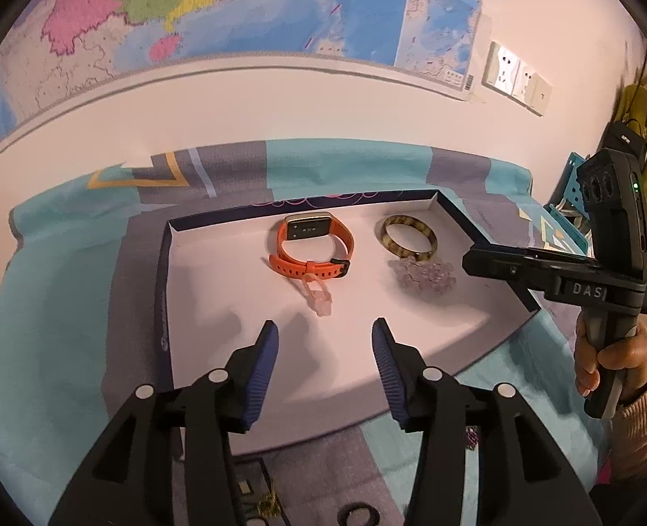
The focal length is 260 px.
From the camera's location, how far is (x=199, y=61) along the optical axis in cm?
19.1

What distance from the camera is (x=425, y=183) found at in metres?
0.39

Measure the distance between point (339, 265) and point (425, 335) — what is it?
0.09 metres

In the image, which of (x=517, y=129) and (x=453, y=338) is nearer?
(x=453, y=338)

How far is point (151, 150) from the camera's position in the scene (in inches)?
9.53

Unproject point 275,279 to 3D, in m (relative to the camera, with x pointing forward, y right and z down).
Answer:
(0.204, -0.038, 0.013)

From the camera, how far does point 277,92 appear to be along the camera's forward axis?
0.25 m

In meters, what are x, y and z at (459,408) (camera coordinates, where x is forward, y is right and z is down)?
(0.059, 0.039, 0.042)

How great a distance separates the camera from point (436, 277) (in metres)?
0.22

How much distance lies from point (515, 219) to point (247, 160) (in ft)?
1.37

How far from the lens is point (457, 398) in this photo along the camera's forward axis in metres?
0.06

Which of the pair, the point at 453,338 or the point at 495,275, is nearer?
the point at 495,275

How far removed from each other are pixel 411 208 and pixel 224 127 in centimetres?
24.4

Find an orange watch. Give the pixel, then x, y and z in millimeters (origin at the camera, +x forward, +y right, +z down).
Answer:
(314, 247), at (233, -8, -14)

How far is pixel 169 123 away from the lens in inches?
9.05

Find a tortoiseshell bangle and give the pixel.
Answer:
[411,241]

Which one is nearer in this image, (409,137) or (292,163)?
(292,163)

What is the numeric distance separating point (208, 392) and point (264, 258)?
15.5cm

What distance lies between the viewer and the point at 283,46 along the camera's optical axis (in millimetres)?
209

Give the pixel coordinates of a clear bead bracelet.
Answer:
[423, 275]

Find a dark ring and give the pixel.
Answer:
(358, 517)
